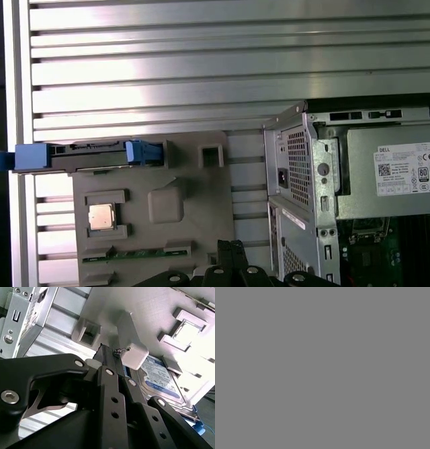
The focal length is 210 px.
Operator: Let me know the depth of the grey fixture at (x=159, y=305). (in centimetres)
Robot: ~34.6 cm
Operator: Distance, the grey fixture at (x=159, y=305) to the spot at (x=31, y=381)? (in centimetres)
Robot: ~30.7 cm
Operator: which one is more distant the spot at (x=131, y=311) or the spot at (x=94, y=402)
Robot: the spot at (x=131, y=311)
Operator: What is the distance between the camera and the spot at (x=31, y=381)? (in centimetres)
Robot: ~8.4 cm
